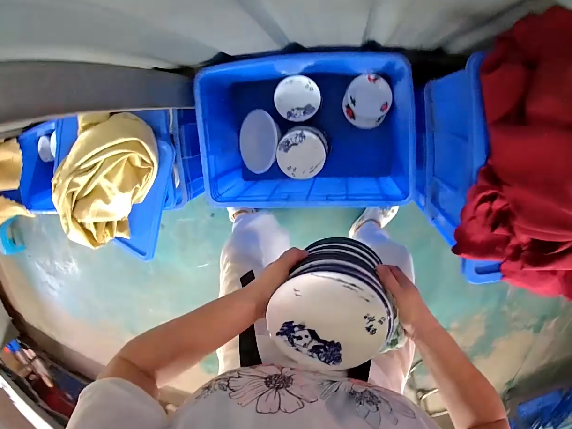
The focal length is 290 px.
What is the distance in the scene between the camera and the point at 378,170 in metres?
0.96

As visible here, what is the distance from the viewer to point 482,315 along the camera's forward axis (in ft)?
3.69

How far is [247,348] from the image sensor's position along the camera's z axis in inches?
14.43

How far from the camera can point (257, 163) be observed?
99.8 centimetres

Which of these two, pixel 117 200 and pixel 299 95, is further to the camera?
pixel 299 95

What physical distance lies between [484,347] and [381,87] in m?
1.44

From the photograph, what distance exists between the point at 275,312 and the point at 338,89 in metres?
0.81

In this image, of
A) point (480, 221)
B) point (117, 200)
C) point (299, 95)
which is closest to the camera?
point (480, 221)

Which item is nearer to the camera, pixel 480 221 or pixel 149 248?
pixel 480 221

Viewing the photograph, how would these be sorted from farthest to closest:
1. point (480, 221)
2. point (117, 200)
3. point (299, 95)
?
1. point (299, 95)
2. point (117, 200)
3. point (480, 221)

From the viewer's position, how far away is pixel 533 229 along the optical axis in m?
0.36

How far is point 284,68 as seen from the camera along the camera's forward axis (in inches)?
32.55

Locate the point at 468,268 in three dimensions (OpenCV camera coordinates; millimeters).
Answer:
(345, 103, 460)

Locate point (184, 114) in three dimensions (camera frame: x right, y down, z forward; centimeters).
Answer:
(-31.8, -31.1, 82.5)

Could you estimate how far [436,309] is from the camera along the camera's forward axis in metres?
1.17

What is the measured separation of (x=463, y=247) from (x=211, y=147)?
0.73 meters

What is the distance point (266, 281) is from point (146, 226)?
0.68 m

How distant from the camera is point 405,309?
1.116 ft

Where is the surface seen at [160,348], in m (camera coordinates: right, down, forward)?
(-0.153, 0.162, 0.298)

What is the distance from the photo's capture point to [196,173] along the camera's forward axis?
904 mm

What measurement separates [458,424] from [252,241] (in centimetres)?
73.3

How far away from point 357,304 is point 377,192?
578 millimetres
